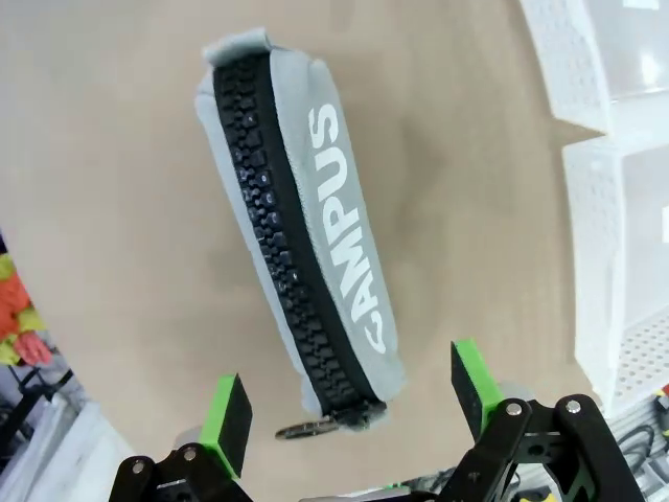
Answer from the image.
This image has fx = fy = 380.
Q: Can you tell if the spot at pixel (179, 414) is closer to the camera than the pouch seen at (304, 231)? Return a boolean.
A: False
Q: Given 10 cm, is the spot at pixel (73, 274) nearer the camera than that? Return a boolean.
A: False
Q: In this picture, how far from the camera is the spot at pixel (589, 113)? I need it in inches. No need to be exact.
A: Approx. 7 in.
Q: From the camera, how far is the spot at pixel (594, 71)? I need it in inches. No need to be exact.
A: Approx. 6 in.
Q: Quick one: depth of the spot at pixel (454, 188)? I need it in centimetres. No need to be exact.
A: Approx. 24 cm.
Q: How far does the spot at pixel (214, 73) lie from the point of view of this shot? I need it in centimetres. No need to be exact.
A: Approx. 15 cm.
